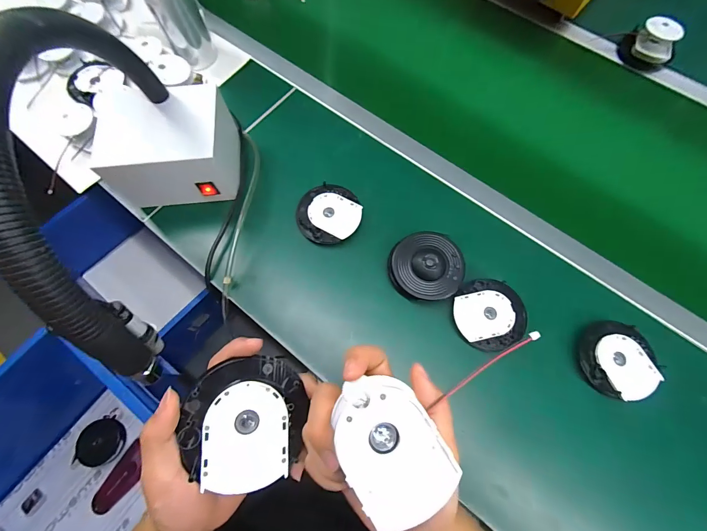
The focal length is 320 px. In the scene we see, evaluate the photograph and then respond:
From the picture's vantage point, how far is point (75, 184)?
0.527 meters

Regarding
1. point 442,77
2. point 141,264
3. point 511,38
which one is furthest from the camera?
point 141,264

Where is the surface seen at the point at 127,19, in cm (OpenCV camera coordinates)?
(-45.1, -49.1, 64.3)

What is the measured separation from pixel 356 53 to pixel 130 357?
94.2 cm

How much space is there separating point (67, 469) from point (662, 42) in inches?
60.54

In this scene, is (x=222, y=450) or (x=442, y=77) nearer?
(x=222, y=450)

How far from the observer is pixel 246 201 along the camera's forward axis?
1.557 feet

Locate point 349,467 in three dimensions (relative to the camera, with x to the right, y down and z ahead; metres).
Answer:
(-0.002, 0.118, 0.188)

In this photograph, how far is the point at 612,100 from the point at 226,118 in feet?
2.566

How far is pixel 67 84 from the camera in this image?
1.869 feet

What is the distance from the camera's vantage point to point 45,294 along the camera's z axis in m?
0.208

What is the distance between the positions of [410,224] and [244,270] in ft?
0.874

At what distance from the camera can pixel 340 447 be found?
0.189 meters

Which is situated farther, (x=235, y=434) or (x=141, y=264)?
(x=141, y=264)

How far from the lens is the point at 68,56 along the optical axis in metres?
0.586

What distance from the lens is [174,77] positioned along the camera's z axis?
54.3 centimetres

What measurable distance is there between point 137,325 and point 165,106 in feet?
1.054

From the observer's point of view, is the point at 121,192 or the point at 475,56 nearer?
the point at 121,192

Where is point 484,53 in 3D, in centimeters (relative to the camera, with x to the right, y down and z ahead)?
(33.3, -53.6, 81.6)

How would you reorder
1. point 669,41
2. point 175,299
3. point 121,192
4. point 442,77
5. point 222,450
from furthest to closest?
point 175,299 → point 442,77 → point 669,41 → point 121,192 → point 222,450

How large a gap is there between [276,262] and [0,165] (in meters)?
0.311

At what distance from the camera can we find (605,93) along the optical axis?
691 mm

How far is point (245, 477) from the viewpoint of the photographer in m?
0.239
